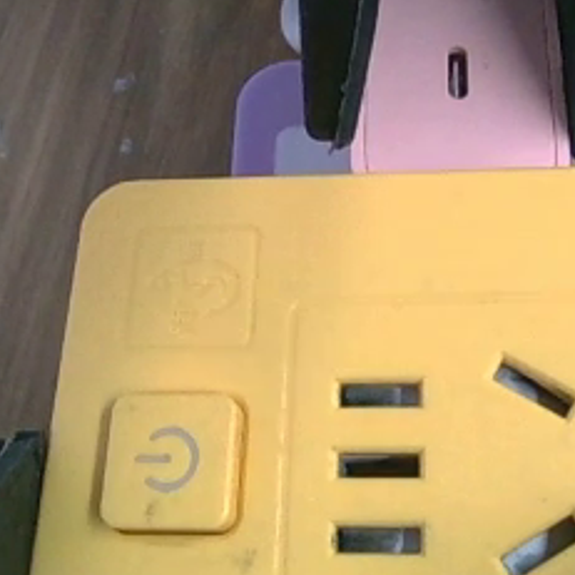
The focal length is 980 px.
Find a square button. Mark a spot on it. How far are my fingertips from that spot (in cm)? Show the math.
Where the fingertips would meet: at (362, 500), depth ≈ 9.5 cm
Square button: at (172, 456), depth ≈ 8.7 cm
Forward = object depth - fingertip depth = 8.7 - 9.5 = -0.8 cm
Right of the fingertips ≈ -1.7 cm
Down from the fingertips ≈ -0.7 cm
Distance = √(forward² + right² + down²) = √((-0.8)² + (-1.7)² + (-0.7)²) = 2.0 cm
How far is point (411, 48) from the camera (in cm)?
13.0
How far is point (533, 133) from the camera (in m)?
0.123
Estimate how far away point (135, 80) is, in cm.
21.2
